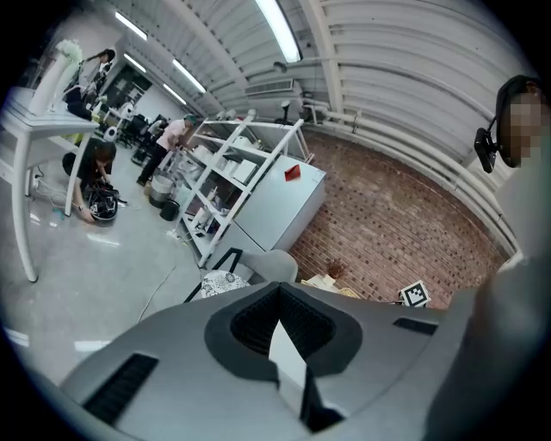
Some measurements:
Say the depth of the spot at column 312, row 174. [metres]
1.1 m

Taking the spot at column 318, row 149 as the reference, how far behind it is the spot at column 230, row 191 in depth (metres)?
0.4 m

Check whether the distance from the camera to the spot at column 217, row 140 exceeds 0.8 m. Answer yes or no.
yes

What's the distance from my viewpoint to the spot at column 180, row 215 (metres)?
1.8 m

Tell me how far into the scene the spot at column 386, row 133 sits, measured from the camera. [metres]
1.1 m

